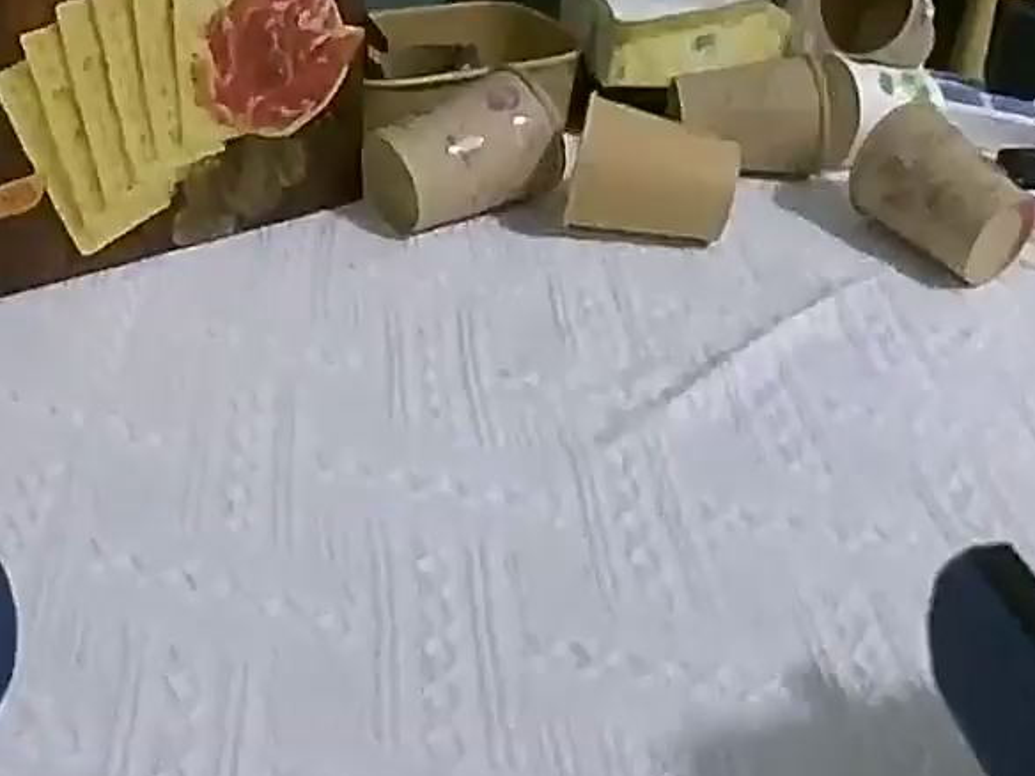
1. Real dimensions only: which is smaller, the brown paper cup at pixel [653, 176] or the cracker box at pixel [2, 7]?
the brown paper cup
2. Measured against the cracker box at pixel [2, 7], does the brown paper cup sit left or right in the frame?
right
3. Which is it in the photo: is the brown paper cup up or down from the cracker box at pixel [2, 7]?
down
